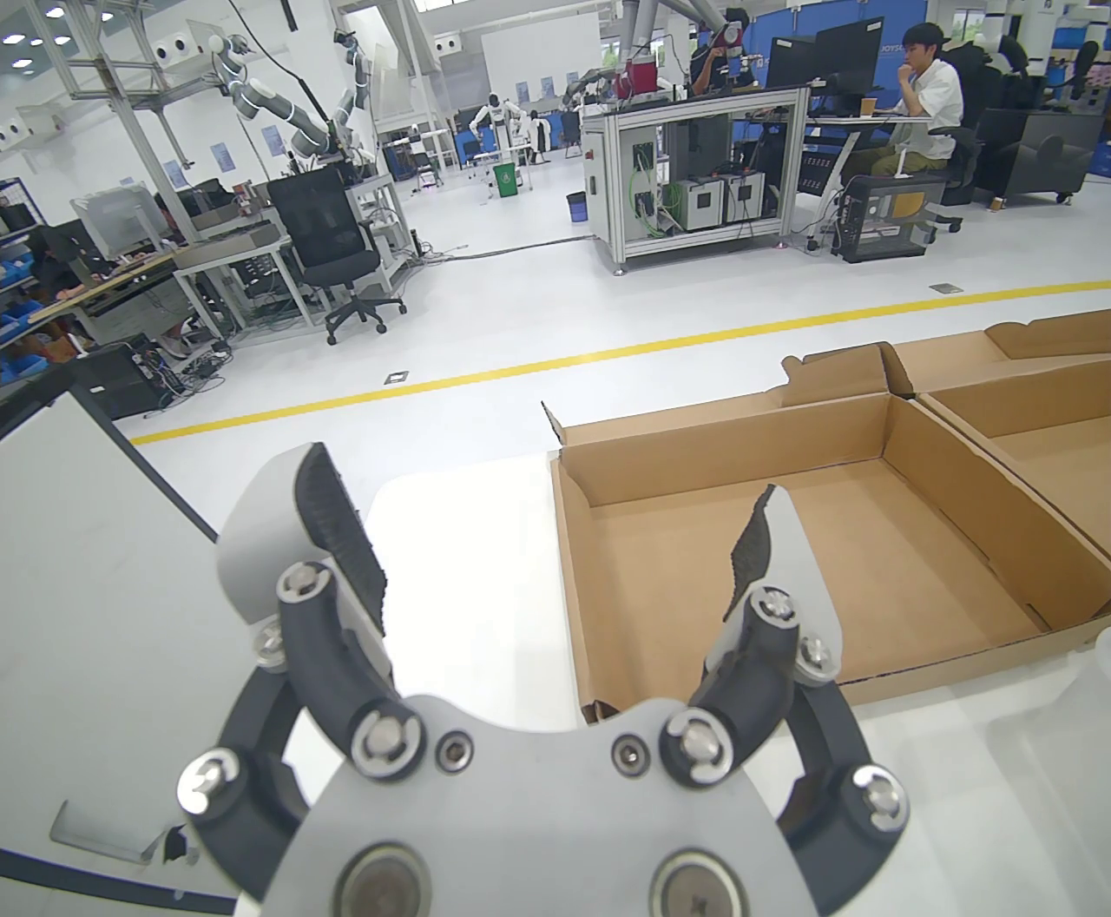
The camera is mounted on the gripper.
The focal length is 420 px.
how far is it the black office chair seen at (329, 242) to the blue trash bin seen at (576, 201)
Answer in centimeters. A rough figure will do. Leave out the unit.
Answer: 247
